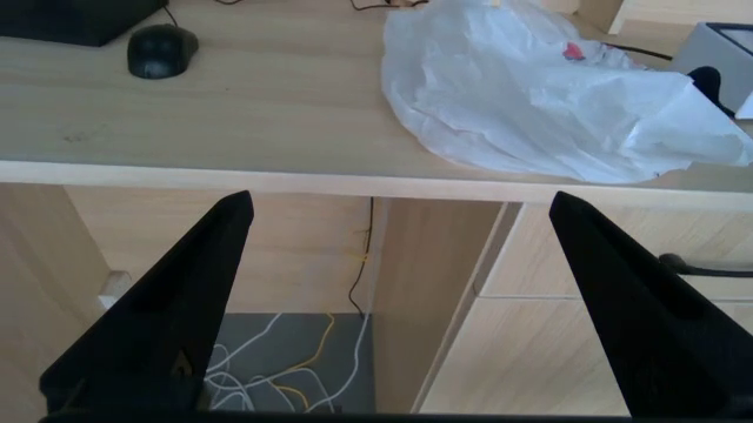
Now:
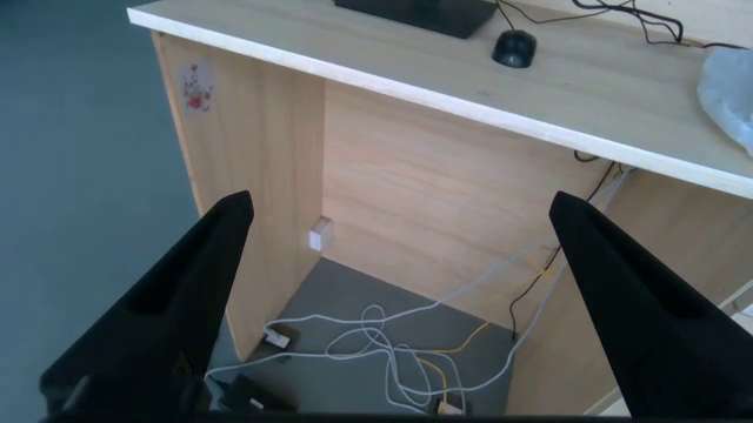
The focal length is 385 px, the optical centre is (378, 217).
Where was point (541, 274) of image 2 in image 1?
[366, 256]
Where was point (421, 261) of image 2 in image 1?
[249, 281]
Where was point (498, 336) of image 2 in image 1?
[347, 325]
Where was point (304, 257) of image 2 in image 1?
hidden
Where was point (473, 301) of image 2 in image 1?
[319, 301]
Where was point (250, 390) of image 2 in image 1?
out of view
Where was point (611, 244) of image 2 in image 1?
on the gripper
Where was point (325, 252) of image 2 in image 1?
hidden
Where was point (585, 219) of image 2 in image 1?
on the gripper
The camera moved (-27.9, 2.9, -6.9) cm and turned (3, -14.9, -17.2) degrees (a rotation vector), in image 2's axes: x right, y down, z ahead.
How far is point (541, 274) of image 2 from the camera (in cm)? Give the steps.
In image 1: (366, 256)
Lens distortion: small
With the camera's turn undone = (366, 256) rotated by (-3, 14.9, 17.2) degrees = (452, 287)
Disparity in x = 452 - 541 = -89 px
Pixels from centre = 452 - 378 = 74 px
Depth = (focal length × move right - pixels from centre × move ahead) / disparity = (385 × (-27.9) - 74 × (-6.9)) / (-89) = (-10741.5 - (-510.6)) / (-89) = -10230.9 / (-89) = 115.0 cm
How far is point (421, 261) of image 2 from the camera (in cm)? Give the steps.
In image 1: (249, 281)
Lens distortion: small
With the camera's turn undone = (249, 281) rotated by (-3, 14.9, 17.2) degrees = (336, 273)
Disparity in x = 336 - 421 = -85 px
Pixels from centre = 336 - 378 = -42 px
Depth = (focal length × move right - pixels from centre × move ahead) / disparity = (385 × (-27.9) - (-42) × (-6.9)) / (-85) = (-10741.5 - 289.8) / (-85) = -11031.3 / (-85) = 129.8 cm
